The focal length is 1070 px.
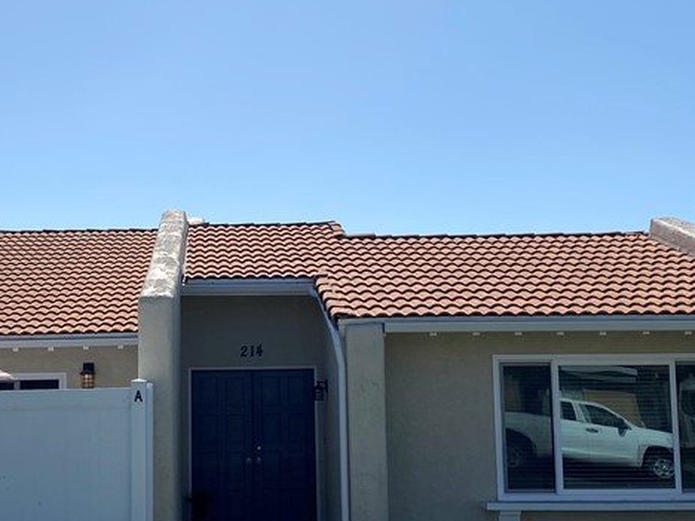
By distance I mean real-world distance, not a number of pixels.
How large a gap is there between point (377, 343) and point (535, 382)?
2.14 metres

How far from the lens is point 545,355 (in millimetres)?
12450

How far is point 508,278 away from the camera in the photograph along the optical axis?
13.4 metres

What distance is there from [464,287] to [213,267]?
320 centimetres

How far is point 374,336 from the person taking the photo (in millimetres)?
11417

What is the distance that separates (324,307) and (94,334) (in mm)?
2777

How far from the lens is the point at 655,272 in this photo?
13.9 meters

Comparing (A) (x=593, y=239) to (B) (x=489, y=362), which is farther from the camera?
(A) (x=593, y=239)

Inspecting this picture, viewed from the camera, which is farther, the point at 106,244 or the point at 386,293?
the point at 106,244

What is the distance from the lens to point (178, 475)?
473 inches

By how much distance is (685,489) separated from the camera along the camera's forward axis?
41.3 ft

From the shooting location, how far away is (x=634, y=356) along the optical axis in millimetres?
12666

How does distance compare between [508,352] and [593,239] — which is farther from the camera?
[593,239]

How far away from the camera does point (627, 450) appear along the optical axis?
1256 cm

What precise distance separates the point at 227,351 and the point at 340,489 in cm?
285

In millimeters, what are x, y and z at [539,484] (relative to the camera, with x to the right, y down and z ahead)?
(2128, 2524, 12275)

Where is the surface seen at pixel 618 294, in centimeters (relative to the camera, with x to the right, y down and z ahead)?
(308, 41, 1279)

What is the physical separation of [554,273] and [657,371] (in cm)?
174

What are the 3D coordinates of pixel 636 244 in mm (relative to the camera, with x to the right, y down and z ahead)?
(3988, -213, 15610)

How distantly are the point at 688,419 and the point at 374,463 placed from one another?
394cm

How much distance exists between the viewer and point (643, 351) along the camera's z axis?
12665 millimetres
